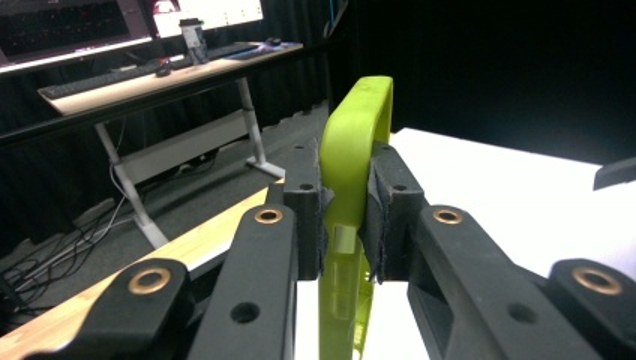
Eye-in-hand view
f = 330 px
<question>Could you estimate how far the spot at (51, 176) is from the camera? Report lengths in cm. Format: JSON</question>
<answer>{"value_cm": 167.4}</answer>
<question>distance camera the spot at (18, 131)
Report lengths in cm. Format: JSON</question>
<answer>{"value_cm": 82.6}</answer>
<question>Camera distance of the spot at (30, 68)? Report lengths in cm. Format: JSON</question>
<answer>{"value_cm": 123.2}</answer>
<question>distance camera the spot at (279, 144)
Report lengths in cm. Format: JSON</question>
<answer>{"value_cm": 231.7}</answer>
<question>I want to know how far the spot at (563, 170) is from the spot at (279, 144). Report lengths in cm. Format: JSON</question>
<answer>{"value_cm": 193.5}</answer>
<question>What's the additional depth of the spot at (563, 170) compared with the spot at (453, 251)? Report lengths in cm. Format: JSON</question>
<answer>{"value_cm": 44.8}</answer>
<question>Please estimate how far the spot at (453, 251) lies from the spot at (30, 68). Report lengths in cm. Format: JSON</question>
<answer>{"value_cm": 167.7}</answer>
